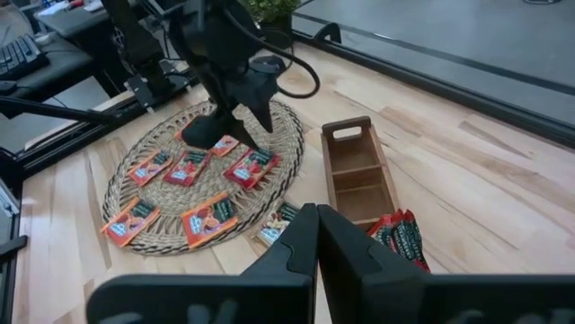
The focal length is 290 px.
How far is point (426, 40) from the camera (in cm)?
229.5
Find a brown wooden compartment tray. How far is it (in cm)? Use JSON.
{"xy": [358, 176], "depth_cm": 38.1}
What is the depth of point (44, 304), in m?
0.40
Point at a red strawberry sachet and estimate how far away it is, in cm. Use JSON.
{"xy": [393, 230], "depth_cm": 29.2}
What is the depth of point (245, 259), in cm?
37.7
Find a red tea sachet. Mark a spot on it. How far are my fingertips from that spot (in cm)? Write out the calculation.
Where the fingertips would meet: pixel (316, 213), depth ≈ 10.9 cm
Red tea sachet: pixel (250, 167), depth ≈ 47.7 cm
Forward = object depth − fingertip depth = 47.7 − 10.9 = 36.8 cm
Right of the fingertips ≈ -7.3 cm
Down from the fingertips ≈ -1.1 cm
Straight-line distance = √(forward² + right² + down²) = √(36.8² + (-7.3)² + (-1.1)²) = 37.5 cm
